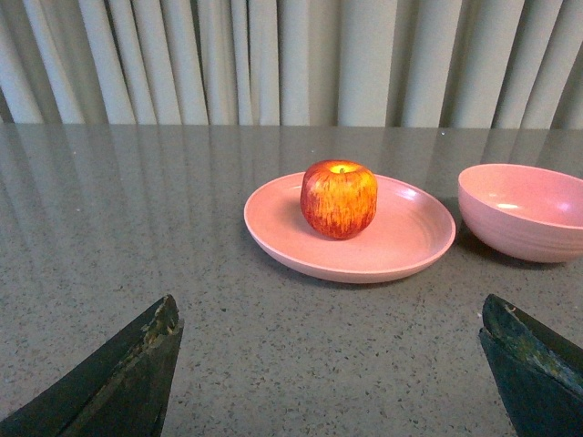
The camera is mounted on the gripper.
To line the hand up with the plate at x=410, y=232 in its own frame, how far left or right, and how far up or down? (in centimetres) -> The sideways and vertical offset from the gripper's axis to the plate at x=410, y=232 is 10.6 cm to the right and 11.2 cm down.
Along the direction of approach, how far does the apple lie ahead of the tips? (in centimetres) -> The apple lies ahead of the gripper tips, along the gripper axis, by 20.2 cm.
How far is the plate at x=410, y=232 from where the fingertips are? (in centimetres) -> The plate at x=410, y=232 lies roughly 26.8 cm from the fingertips.
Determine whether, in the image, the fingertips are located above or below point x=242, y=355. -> The fingertips appear above point x=242, y=355 in the image.
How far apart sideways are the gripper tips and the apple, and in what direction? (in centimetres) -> The side-to-side move that centers the gripper on the apple is 3.2 cm to the right.
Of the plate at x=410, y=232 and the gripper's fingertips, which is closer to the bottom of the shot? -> The gripper's fingertips are nearer the bottom of the shot than the plate at x=410, y=232.
